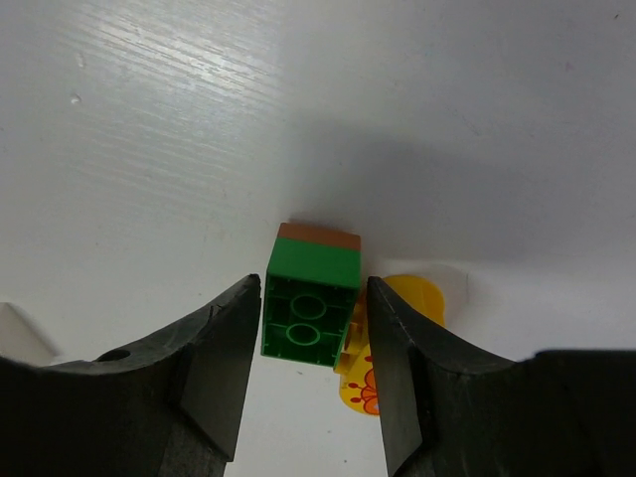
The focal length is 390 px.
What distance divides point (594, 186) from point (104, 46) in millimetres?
170

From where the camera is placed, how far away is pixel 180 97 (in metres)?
0.129

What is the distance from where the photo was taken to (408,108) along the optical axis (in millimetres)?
125

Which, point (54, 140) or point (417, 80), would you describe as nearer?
point (417, 80)

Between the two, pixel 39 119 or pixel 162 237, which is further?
pixel 162 237

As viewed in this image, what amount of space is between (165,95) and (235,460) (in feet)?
0.931

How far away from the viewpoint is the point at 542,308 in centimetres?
17.4

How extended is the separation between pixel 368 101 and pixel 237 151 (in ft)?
0.162

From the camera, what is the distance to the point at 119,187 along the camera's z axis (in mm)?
153

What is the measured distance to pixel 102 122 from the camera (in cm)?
13.7

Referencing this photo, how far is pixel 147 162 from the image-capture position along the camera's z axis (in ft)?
0.476

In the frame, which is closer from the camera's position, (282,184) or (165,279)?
(282,184)

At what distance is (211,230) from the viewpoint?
0.533 ft

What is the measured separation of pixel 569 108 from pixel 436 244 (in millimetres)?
65

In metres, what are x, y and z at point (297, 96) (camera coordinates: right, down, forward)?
(-0.009, -0.045, 0.126)

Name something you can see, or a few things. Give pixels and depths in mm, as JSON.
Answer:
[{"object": "green plastic brick", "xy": [311, 298], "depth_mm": 144}]

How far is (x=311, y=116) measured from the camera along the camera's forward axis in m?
0.130

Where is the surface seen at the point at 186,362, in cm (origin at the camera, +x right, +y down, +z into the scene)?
(-2.7, 2.4, 7.5)
